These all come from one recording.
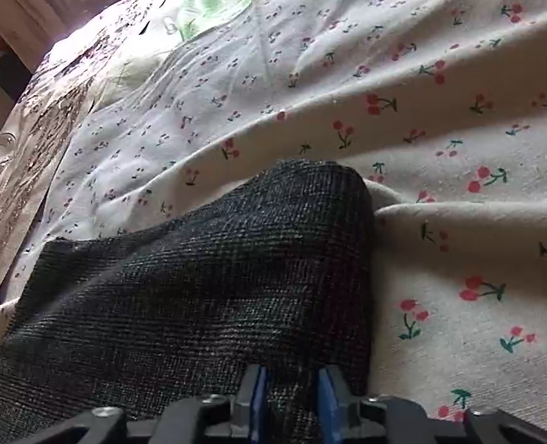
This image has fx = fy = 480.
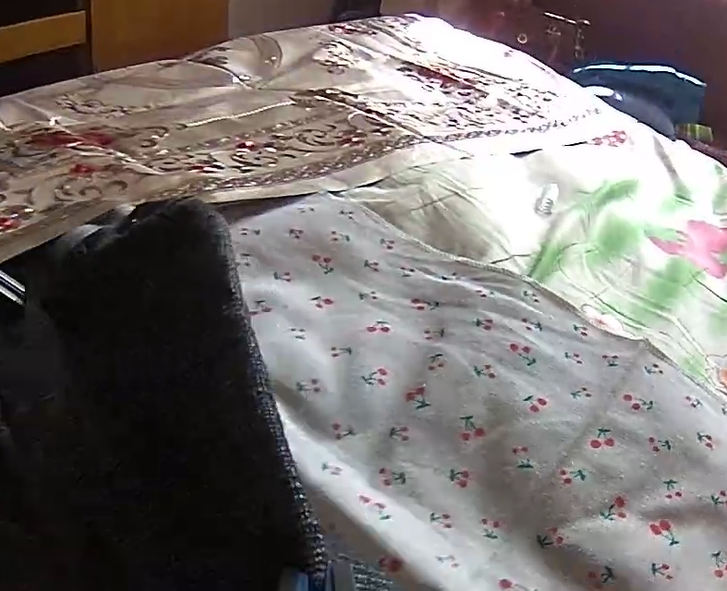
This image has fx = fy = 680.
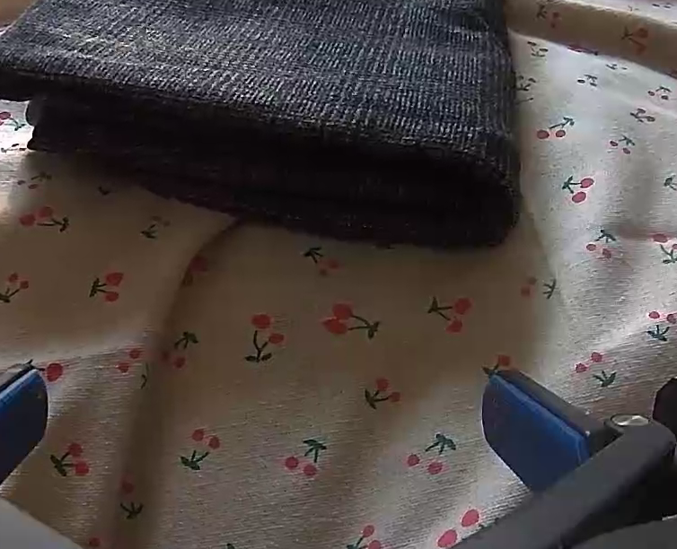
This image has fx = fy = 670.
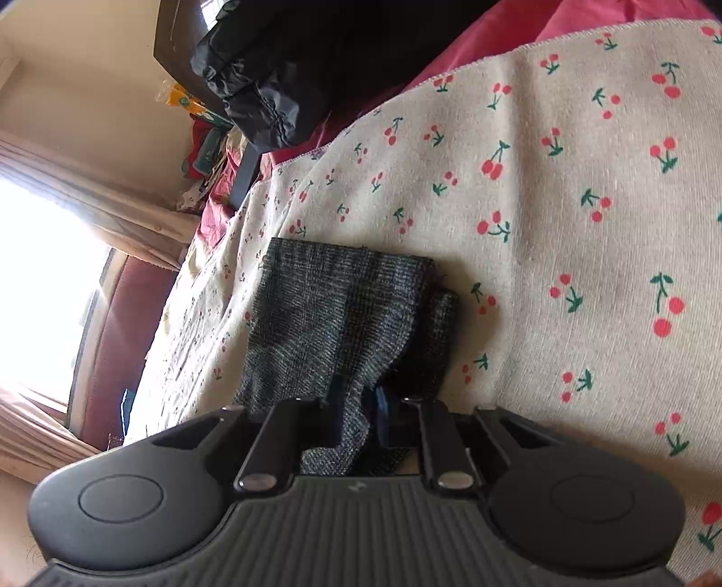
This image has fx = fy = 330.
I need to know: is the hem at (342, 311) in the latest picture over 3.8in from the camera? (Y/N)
Y

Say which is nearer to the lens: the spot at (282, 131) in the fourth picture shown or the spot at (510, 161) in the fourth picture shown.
spot at (510, 161) in the fourth picture shown

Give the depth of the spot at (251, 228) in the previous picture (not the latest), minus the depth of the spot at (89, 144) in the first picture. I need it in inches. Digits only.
-10

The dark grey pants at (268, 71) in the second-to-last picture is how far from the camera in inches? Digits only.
10

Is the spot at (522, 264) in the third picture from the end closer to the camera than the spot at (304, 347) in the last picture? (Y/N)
N

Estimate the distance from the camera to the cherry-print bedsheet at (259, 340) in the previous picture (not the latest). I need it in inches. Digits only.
9

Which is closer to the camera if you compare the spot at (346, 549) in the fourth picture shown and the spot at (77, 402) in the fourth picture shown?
spot at (346, 549) in the fourth picture shown

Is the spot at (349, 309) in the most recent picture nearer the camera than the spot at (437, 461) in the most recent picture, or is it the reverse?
spot at (437, 461) in the most recent picture

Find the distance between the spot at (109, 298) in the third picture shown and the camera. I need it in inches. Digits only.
9

